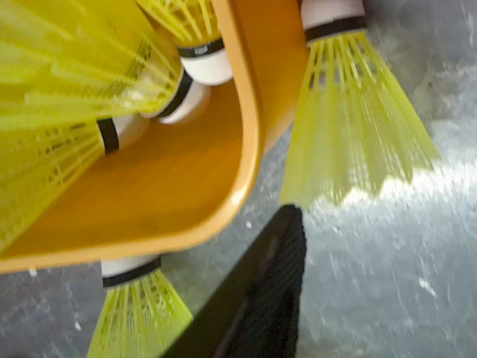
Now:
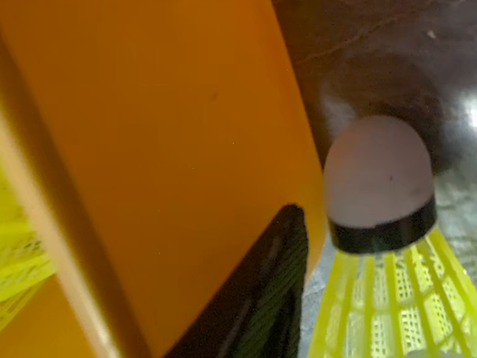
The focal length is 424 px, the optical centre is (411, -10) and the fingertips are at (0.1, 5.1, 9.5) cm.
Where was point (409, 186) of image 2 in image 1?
[351, 0]
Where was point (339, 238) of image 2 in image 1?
[310, 34]
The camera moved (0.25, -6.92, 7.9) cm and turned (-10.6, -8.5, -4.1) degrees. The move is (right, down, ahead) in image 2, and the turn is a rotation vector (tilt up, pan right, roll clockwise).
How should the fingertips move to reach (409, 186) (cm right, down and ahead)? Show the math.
Match in image 1: (351, 0)
Lens distortion: small
Corrected for the turn = (351, 0) rotated by (10.6, 8.5, 4.1) degrees = (416, -81)
Shift in y = -81 - 186 = -267 px
Pixels from centre = -81 - (-10) = -71 px
Depth = (focal length * move down - pixels from centre * move ahead) / shift = (424 * (-6.92) - (-71) * 7.9) / (-267) = (-2934.08 - (-560.9)) / (-267) = -2373.18 / (-267) = 8.9 cm
Right of the camera ~ 0.0 cm
Down from the camera ~ 3.8 cm
Offset = (right, down, depth) - fingertips = (0.0, 3.8, 8.9) - (0.1, 5.1, 9.5) = (-0.1, -1.3, -0.6) cm
Between the fingers? maybe
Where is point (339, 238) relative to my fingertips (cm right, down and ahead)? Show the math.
Match in image 1: (310, 34)
Lens distortion: small
Corrected for the turn = (310, 34) rotated by (10.6, 8.5, 4.1) degrees = (375, -50)
Shift in y = -50 - 238 = -288 px
Pixels from centre = -50 - (-10) = -40 px
Depth = (focal length * move down - pixels from centre * move ahead) / shift = (424 * (-6.92) - (-40) * 7.9) / (-288) = (-2934.08 - (-316)) / (-288) = -2618.08 / (-288) = 9.1 cm
Right of the camera ~ -1.5 cm
Down from the camera ~ 4.9 cm
Offset = (right, down, depth) - fingertips = (-1.5, 4.9, 9.1) - (0.1, 5.1, 9.5) = (-1.6, -0.2, -0.4) cm
Between the fingers? yes
